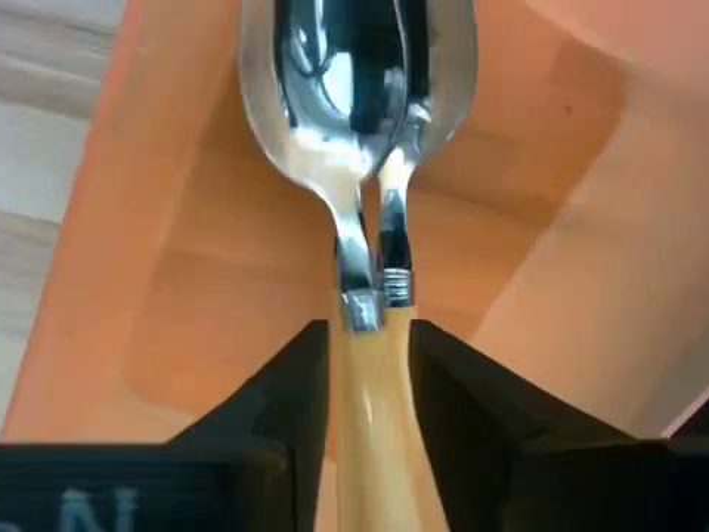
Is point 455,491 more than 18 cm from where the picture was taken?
No.
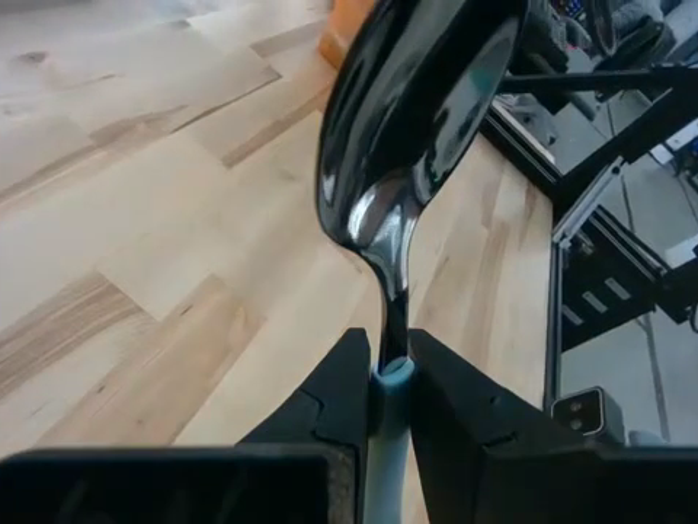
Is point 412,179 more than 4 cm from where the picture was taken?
Yes.
